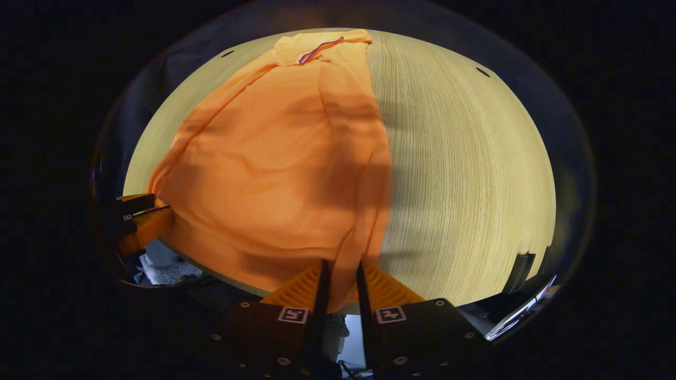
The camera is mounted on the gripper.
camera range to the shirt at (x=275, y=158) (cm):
15.9
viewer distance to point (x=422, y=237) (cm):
14.7
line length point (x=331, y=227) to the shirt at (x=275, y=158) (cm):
9.5
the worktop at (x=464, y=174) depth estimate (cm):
15.7
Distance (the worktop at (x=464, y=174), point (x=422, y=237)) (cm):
10.0
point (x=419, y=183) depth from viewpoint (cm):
15.8
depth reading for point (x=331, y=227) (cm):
14.4
